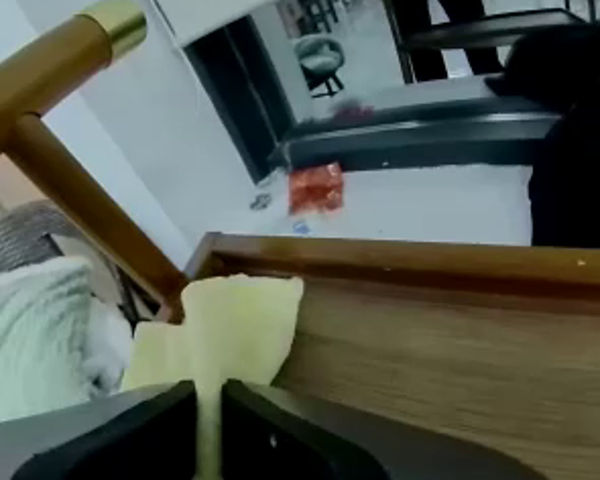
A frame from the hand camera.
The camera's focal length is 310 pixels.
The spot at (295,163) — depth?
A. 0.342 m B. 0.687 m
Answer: B.
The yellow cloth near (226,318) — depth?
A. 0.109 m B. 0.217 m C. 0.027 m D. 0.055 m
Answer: A.
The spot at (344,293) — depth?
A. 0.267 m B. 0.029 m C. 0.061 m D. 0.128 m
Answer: D.
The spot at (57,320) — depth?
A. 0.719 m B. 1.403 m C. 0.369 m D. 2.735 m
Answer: C.
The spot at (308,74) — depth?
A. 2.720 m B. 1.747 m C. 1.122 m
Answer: C.
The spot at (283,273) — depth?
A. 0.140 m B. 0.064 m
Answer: A.
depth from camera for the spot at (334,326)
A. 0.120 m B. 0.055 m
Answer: A.
